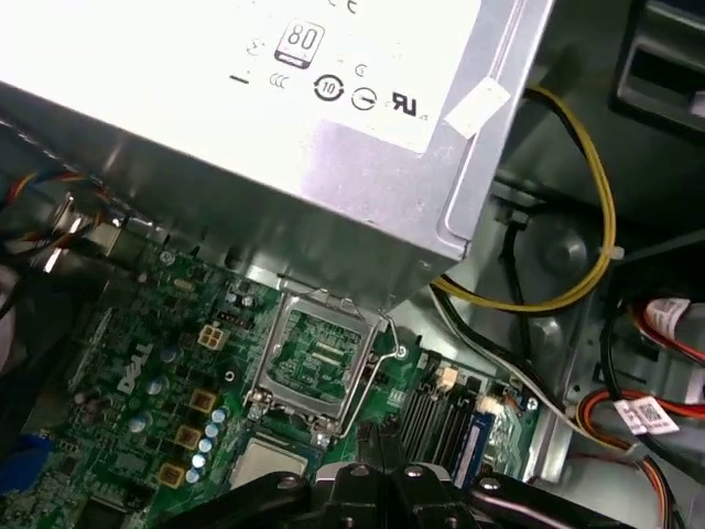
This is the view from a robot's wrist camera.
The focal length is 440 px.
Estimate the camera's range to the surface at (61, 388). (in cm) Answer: 21.5cm
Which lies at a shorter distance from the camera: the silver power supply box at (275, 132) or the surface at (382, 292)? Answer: the silver power supply box at (275, 132)
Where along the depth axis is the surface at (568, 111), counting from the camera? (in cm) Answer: 16.7cm
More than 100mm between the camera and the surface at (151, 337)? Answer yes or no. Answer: yes
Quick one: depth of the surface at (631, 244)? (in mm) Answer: 242mm
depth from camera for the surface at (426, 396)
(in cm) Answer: 21.7cm
